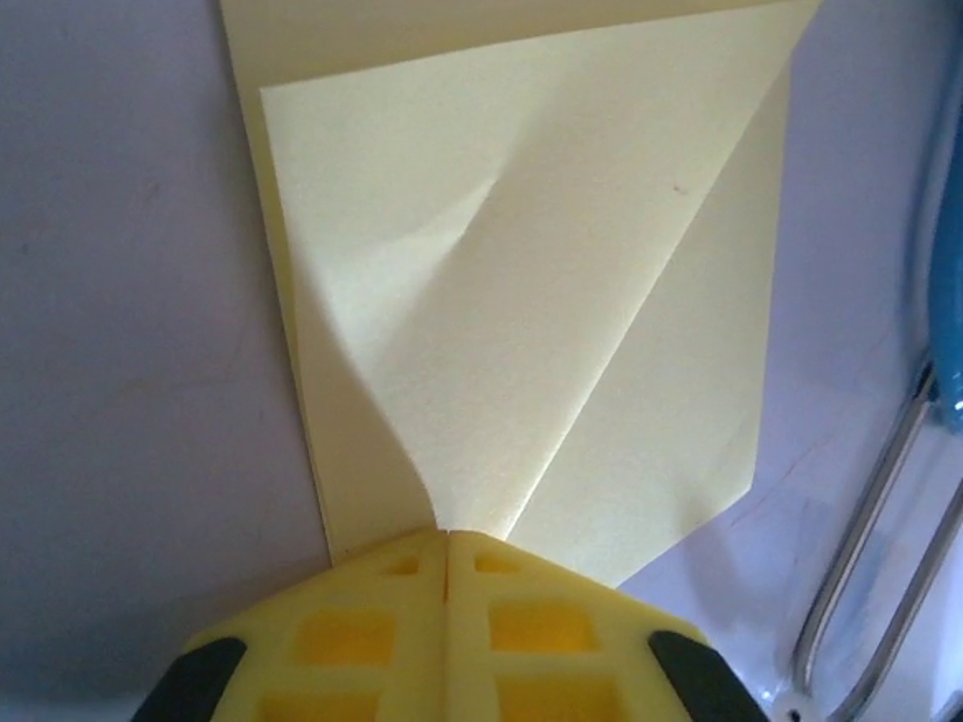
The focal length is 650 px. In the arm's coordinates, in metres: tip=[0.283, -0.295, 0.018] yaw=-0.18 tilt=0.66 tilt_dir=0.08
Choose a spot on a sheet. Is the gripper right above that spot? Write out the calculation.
Sheet: at (534, 260)
Spot straight below the gripper: (441, 562)
Offset right in the picture ≈ 0.016 m
Offset up in the picture ≈ 0.042 m
Picture right, in the arm's axes = (cos(yaw), sin(yaw)) = (cos(-0.18), sin(-0.18)) = (0.984, -0.179)
Picture up, in the arm's axes = (-sin(yaw), cos(yaw)) = (0.179, 0.984)
Move = offset right × picture right + offset up × picture up = 0.016 × (0.984, -0.179) + 0.042 × (0.179, 0.984) = (0.023, 0.038) m
Target = tip + move = (0.283, -0.295) + (0.023, 0.038) = (0.306, -0.257) m
Length of the move = √(0.023² + 0.038²) = 0.044 m
Lined up (within 0.02 m)? 0.044 ≥ 0.02, so no
